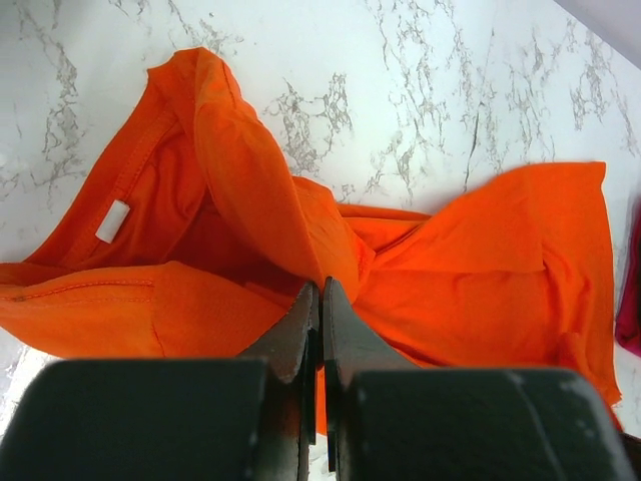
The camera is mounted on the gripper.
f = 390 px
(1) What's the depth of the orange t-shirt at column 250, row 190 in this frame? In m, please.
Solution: 0.195 meters
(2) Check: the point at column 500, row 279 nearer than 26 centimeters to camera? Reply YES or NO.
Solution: NO
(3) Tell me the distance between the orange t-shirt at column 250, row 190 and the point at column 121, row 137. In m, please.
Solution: 0.119 meters
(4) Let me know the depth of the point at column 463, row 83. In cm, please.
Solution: 39.1 centimeters
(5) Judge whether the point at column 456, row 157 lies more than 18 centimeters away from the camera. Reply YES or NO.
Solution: YES
